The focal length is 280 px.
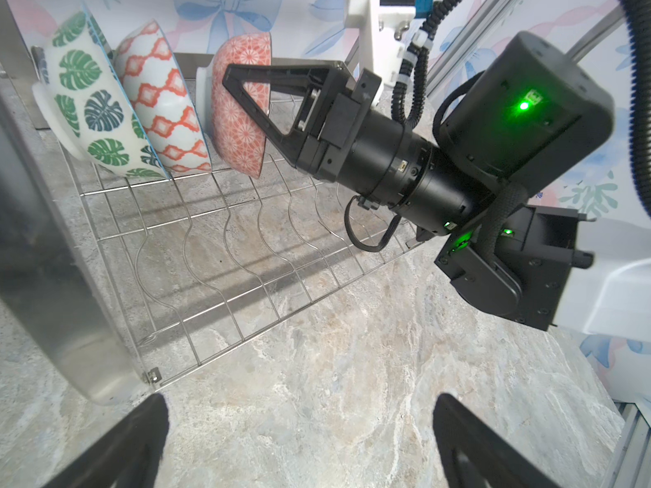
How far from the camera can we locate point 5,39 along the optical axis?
18.8cm

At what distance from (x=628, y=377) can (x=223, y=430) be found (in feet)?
2.370

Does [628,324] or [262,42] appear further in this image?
[262,42]

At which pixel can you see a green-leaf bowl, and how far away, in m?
(86, 103), 0.167 m

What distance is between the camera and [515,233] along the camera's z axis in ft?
0.677

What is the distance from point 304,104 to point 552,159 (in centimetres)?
15.6

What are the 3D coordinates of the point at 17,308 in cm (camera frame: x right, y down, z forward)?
(-8.7, 1.7, 7.1)

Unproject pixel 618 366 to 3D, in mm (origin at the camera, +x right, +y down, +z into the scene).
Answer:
(543, 214, 558)

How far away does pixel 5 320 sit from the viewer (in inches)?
7.57

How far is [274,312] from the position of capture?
29.6 cm

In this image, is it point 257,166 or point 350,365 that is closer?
point 257,166

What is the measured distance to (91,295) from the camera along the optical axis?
0.275 ft

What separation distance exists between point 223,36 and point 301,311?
376mm

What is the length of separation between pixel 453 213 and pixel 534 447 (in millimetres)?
384

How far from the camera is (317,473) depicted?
25.6 centimetres

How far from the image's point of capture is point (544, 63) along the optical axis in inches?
5.88

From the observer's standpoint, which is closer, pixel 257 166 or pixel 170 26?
pixel 257 166

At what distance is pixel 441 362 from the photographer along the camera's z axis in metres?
0.379
